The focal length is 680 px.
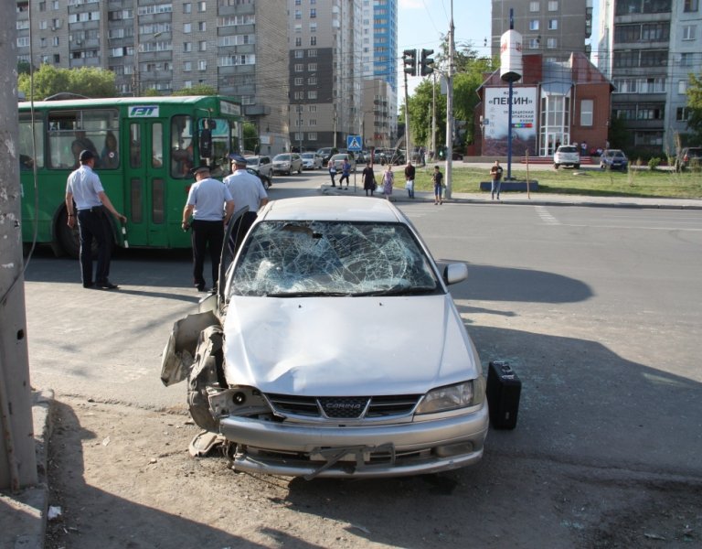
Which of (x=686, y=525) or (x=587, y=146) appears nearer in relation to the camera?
(x=686, y=525)

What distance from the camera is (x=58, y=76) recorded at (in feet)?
222

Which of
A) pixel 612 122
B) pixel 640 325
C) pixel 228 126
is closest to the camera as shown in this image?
pixel 640 325

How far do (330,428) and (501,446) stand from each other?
62.9 inches

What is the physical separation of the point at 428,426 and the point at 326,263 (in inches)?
73.2

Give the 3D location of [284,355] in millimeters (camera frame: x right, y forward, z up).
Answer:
(-387, 3963, -473)

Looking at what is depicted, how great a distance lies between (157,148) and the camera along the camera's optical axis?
12.0 m

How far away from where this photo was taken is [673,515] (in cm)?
386

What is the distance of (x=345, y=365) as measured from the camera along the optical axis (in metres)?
3.82

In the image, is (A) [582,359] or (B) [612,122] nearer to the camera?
(A) [582,359]

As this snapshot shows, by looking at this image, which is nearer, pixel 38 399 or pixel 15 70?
pixel 15 70

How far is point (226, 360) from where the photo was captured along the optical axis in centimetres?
406

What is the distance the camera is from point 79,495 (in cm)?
394

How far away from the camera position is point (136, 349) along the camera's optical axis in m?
6.80

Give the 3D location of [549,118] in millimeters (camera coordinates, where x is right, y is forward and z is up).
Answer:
(18064, 61594, 14160)

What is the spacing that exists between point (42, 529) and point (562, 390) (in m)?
4.10

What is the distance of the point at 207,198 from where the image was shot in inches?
364

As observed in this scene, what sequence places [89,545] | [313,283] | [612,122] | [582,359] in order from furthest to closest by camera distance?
[612,122] > [582,359] > [313,283] > [89,545]

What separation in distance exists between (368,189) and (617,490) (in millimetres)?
27730

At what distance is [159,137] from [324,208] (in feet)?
23.3

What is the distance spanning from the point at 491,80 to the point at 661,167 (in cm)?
1667

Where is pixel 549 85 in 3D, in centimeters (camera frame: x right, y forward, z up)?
(1790, 6103, 1699)

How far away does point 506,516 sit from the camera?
3.78m
